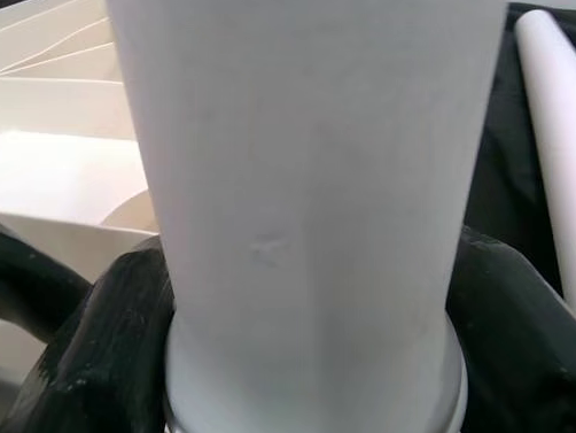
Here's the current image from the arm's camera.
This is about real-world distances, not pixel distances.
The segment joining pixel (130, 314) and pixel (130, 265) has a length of 1.2 centimeters.
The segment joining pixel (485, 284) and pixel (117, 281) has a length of 5.1 centimeters.
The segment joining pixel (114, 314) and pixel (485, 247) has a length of 5.4 centimeters.
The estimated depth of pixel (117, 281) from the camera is 6.7 centimeters.
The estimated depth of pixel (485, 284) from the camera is 6.3 centimeters.
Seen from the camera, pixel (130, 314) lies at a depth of 6.1 centimeters.
